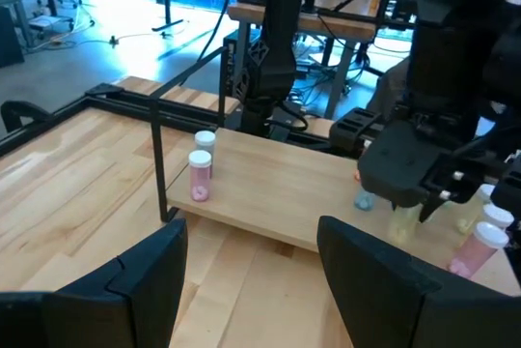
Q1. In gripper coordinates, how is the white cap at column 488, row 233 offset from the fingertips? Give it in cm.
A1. right by 23.8 cm, down by 9.3 cm and forward by 15.9 cm

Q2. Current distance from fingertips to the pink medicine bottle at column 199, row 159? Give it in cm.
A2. 25.5 cm

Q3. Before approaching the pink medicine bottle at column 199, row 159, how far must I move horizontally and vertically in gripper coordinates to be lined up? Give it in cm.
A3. left by 3.9 cm and down by 4.8 cm

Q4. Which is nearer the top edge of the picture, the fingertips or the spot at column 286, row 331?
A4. the fingertips

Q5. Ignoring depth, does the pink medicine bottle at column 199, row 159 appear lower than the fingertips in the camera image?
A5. no

